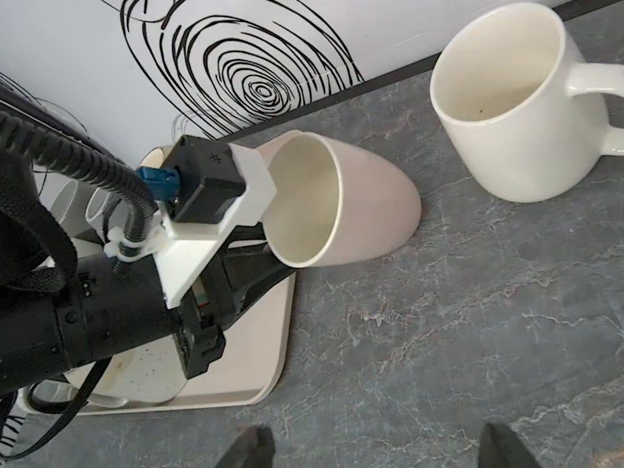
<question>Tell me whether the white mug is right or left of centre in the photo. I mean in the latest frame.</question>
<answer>right</answer>
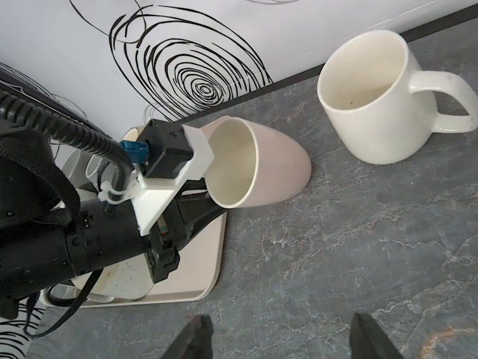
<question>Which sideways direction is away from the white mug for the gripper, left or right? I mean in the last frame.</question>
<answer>left</answer>
